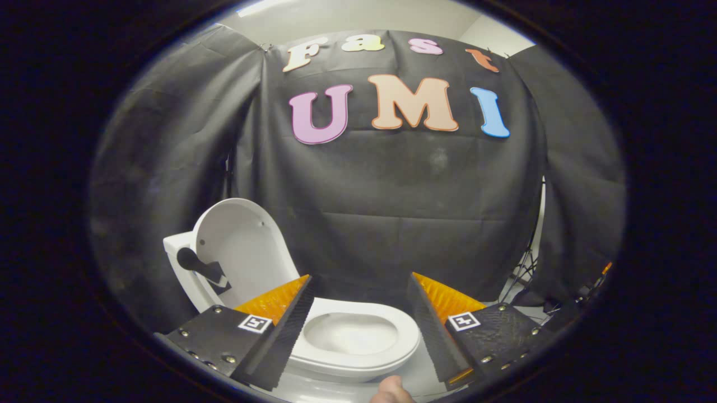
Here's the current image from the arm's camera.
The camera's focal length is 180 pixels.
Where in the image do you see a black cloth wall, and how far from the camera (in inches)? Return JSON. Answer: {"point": [392, 190], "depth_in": 26.5}
